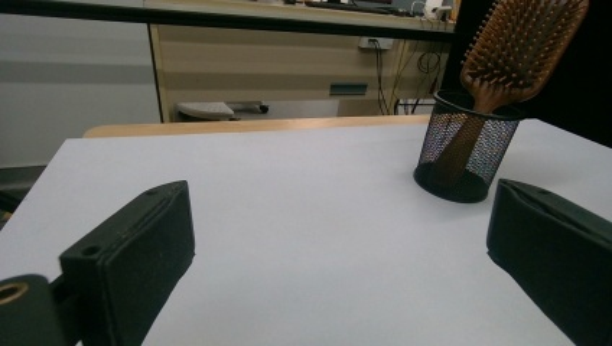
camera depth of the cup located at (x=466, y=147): 307 millimetres
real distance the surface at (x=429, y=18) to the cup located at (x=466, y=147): 1634 millimetres
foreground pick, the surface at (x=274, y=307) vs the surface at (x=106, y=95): the surface at (x=274, y=307)
